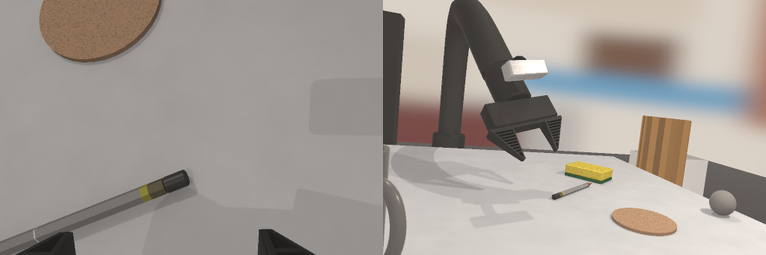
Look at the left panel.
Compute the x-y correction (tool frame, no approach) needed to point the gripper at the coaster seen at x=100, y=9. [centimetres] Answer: 5.5 left, then 6.9 up
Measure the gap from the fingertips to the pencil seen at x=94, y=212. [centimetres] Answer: 8.1
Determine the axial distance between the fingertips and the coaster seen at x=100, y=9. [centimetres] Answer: 15.3
